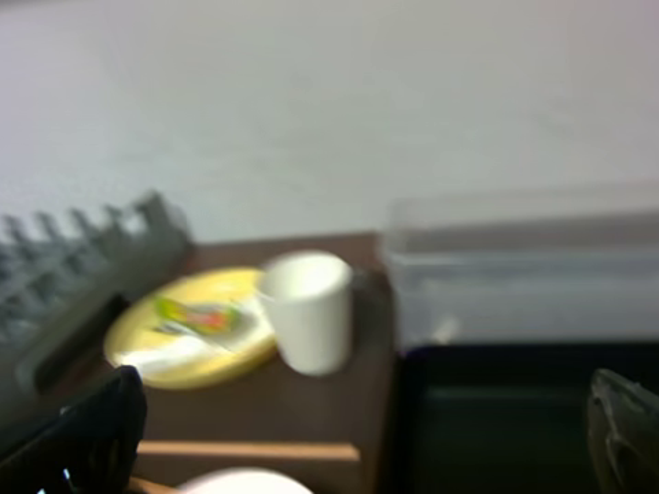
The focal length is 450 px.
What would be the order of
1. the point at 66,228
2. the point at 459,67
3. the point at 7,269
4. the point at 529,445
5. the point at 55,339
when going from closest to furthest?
the point at 529,445
the point at 55,339
the point at 459,67
the point at 7,269
the point at 66,228

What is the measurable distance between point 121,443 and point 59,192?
2.330 ft

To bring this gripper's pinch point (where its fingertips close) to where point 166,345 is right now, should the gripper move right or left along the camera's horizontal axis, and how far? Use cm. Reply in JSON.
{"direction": "left", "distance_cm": 15.7}

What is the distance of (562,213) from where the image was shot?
0.572 meters

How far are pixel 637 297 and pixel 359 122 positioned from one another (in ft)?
1.227

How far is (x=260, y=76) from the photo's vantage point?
567 millimetres

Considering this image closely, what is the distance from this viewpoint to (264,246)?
0.646 m

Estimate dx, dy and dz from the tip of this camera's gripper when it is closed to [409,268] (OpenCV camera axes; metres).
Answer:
(0.053, -0.019, 0.231)

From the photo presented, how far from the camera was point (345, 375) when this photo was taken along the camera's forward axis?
37.5 cm

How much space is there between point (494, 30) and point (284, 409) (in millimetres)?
461

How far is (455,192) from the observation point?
58.7 centimetres

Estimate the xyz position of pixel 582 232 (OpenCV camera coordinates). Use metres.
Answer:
(0.332, -0.019, 0.560)

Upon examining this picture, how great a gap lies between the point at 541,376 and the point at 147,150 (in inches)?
22.34

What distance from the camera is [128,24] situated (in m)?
0.569

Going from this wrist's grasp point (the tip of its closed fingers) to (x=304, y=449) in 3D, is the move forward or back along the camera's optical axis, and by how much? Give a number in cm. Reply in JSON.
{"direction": "forward", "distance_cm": 21.7}

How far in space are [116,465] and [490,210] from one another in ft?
1.870

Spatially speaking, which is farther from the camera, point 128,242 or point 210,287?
point 128,242

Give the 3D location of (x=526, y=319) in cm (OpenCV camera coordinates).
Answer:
(15.3, 5.6, 33.4)

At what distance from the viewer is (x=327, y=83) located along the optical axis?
1.826ft

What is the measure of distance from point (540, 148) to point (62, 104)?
64.1 cm

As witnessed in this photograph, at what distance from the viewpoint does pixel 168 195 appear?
0.661 metres

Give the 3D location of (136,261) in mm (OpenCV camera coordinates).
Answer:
(-238, 18, 568)

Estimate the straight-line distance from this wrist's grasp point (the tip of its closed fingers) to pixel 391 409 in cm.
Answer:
22.1

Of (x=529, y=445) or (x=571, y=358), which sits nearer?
(x=529, y=445)

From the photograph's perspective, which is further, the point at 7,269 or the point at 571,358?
the point at 7,269

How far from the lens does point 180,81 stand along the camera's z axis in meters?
0.588

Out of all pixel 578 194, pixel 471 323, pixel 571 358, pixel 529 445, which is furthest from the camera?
pixel 578 194
